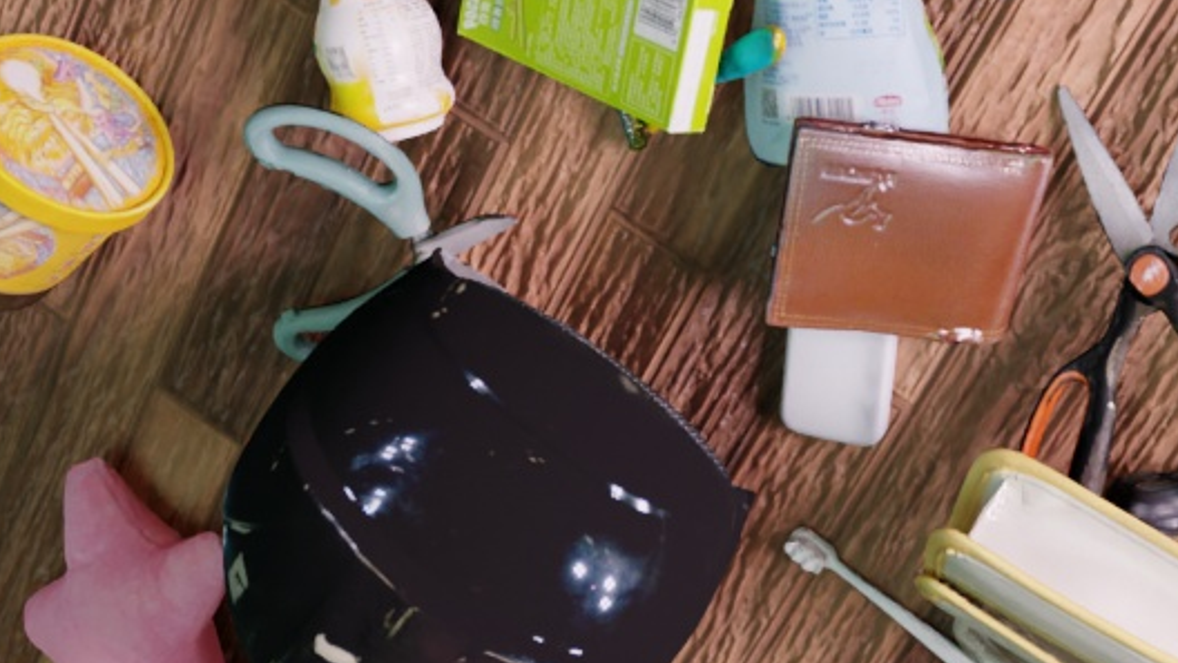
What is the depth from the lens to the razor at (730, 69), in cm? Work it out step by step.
Opposite edges: (626, 139), (785, 33)
True span parallel to the image plane ≈ 9.1 cm
Apparent span = sqrt((785 - 626)^2 + (139 - 33)^2) = 191 px
Focal length ≈ 2050 px
Distance from the camera = focal length * true span / apparent span = 2050 * 9.1 / 191 = 97.7 cm
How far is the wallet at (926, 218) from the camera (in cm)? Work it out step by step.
Opposite edges: (780, 221), (1030, 250)
True span parallel to the image plane ≈ 11.8 cm
Apparent span = sqrt((1030 - 780)^2 + (250 - 221)^2) = 252 px
Distance from the camera = focal length * true span / apparent span = 2050 * 11.8 / 252 = 96.0 cm
